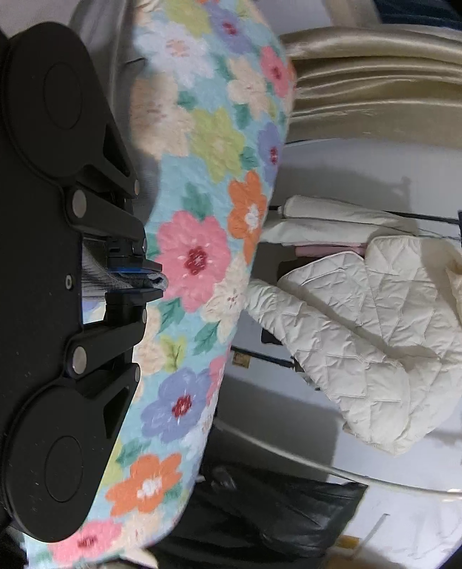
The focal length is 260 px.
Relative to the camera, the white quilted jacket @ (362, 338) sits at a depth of 49 centimetres.
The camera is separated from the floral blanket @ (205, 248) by 39 centimetres.
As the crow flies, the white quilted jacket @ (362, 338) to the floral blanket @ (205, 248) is 38 centimetres.
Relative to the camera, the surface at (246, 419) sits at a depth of 93 centimetres.
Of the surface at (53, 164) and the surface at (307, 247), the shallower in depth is the surface at (53, 164).
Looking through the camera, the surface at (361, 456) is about 66 centimetres away.
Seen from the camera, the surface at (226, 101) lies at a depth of 38 centimetres.
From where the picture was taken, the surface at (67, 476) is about 4 centimetres away.
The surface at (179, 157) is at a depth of 33 centimetres.
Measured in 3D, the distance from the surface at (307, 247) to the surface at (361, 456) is 74 centimetres.
